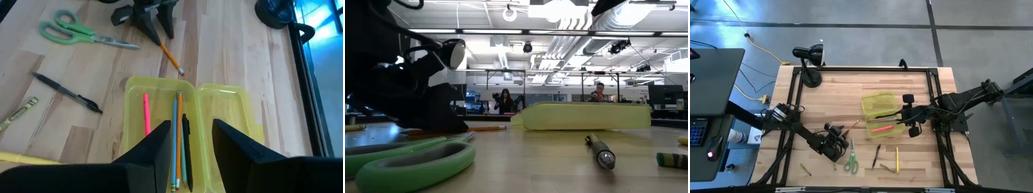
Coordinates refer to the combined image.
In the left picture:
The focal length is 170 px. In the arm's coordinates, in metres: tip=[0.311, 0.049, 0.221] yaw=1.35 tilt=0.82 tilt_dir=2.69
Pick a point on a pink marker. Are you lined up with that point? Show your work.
Pink marker: pixel (145, 116)
Spot straight below the gripper: (149, 158)
Offset right in the picture ≈ -0.013 m
Offset up in the picture ≈ 0.074 m
Picture right, in the arm's axes = (cos(yaw), sin(yaw)) = (cos(1.35), sin(1.35)) = (0.219, 0.976)
Picture up, in the arm's axes = (-sin(yaw), cos(yaw)) = (-0.976, 0.219)
Move = offset right × picture right + offset up × picture up = -0.013 × (0.219, 0.976) + 0.074 × (-0.976, 0.219) = (-0.075, 0.004) m
New position = tip + move = (0.311, 0.049) + (-0.075, 0.004) = (0.236, 0.053) m
Length of the move = √((-0.075)² + 0.004²) = 0.075 m
Lined up (within 0.02 m)? 0.075 ≥ 0.02, so no
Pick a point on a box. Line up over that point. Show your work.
Box: pixel (160, 107)
Spot straight below the gripper: (149, 158)
Offset right in the picture ≈ 0.015 m
Offset up in the picture ≈ 0.099 m
Picture right, in the arm's axes = (cos(yaw), sin(yaw)) = (cos(1.35), sin(1.35)) = (0.219, 0.976)
Picture up, in the arm's axes = (-sin(yaw), cos(yaw)) = (-0.976, 0.219)
Move = offset right × picture right + offset up × picture up = 0.015 × (0.219, 0.976) + 0.099 × (-0.976, 0.219) = (-0.093, 0.036) m
New position = tip + move = (0.311, 0.049) + (-0.093, 0.036) = (0.218, 0.085) m
Length of the move = √((-0.093)² + 0.036²) = 0.100 m
Lined up before the move (within 0.02 m)? 0.100 ≥ 0.02, so no
